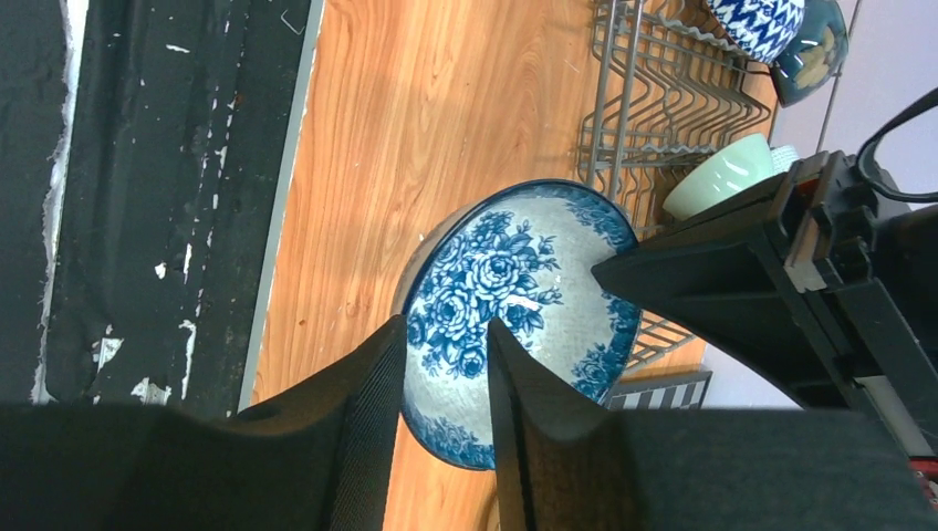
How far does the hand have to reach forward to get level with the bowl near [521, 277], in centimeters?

About 6.0cm.

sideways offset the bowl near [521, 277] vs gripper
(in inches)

1.3in to the right.

